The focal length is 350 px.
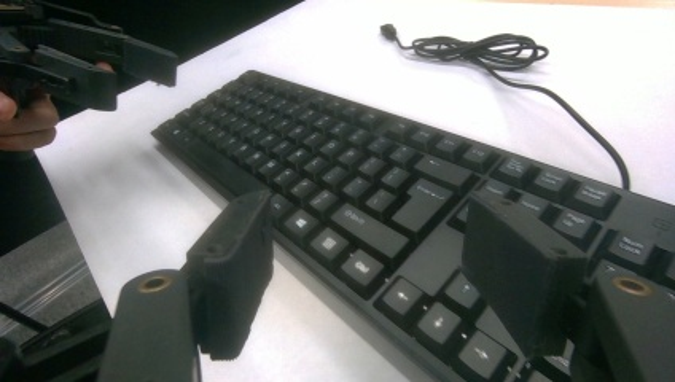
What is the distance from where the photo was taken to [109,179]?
0.318m

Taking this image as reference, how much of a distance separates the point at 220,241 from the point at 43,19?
0.275 m

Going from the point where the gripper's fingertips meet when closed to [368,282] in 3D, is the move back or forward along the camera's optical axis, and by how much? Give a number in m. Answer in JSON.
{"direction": "forward", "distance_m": 0.049}

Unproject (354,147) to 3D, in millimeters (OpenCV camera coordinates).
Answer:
(12, -30, 240)

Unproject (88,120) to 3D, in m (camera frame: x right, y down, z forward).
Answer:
(-0.314, -0.090, 0.434)

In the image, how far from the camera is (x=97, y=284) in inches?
8.90

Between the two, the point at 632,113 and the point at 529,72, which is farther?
the point at 529,72

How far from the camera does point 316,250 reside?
0.182 m

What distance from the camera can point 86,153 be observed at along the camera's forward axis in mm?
367

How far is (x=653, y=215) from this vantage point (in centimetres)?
15.3

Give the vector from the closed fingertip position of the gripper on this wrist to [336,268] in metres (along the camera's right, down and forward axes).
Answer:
(-0.009, 0.032, 0.063)

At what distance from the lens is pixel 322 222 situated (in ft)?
0.657

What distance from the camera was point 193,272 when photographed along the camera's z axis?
0.230 feet

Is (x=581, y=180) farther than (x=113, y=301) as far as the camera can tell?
No

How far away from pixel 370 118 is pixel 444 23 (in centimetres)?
23.9

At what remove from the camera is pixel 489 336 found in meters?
0.134

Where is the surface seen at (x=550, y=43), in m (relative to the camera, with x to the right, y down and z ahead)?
(0.198, -0.137, 0.320)

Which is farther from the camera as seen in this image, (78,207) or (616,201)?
(78,207)

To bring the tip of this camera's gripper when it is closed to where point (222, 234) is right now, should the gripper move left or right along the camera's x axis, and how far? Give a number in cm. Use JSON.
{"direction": "left", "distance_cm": 3.4}

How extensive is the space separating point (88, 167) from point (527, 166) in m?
0.385

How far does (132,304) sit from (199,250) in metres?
0.015

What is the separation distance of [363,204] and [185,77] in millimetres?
385

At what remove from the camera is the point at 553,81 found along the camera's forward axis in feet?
0.903

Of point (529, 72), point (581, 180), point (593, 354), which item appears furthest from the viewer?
point (529, 72)

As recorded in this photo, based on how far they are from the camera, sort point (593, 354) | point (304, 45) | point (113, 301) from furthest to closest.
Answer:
point (304, 45)
point (113, 301)
point (593, 354)

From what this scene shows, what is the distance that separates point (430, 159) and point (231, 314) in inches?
6.48

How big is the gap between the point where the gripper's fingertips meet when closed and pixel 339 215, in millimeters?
83
